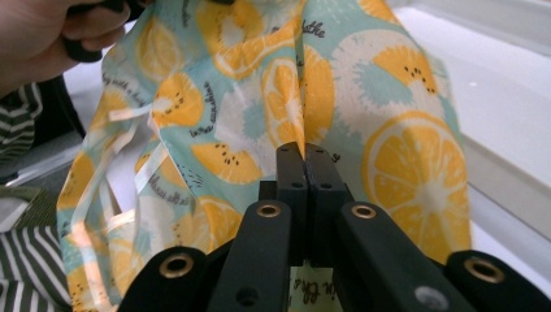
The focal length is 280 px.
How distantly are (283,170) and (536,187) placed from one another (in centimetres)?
15.2

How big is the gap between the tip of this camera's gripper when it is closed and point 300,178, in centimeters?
2.7

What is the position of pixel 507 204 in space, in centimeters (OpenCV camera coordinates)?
(14.4, 3.0, 17.3)

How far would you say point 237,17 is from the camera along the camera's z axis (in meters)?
0.171

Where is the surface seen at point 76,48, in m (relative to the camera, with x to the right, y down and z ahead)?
(-0.132, -0.071, 0.186)

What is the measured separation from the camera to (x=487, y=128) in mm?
221

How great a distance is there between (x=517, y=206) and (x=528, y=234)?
0.018 metres

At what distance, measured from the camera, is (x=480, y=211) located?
18.0cm

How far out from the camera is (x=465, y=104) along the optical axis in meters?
0.240

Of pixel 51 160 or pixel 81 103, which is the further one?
pixel 51 160

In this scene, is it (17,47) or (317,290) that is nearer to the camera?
(317,290)

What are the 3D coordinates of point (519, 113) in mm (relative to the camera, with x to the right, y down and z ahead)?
(197, -34, 226)

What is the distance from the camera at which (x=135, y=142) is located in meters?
0.241

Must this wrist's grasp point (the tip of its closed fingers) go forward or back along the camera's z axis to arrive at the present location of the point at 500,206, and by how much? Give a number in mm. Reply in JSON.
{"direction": "forward", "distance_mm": 66}

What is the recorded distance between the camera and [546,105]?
0.229 meters

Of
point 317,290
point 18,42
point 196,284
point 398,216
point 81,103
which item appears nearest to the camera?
point 196,284

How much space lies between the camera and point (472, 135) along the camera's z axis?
8.59 inches

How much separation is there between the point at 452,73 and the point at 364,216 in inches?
10.32

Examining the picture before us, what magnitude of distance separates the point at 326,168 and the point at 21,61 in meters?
0.201

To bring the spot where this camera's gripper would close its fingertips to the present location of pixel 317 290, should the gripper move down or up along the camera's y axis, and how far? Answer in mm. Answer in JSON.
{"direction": "down", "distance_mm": 35}

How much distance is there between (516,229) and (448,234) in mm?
108

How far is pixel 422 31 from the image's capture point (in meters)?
0.319

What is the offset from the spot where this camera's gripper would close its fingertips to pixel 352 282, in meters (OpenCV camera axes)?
(0.010, 0.025, -0.043)

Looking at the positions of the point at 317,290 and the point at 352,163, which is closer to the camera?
the point at 317,290

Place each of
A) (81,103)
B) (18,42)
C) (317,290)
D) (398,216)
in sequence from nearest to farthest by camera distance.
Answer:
(317,290) → (398,216) → (18,42) → (81,103)

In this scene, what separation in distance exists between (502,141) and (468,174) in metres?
0.055

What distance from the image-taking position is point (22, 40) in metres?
0.160
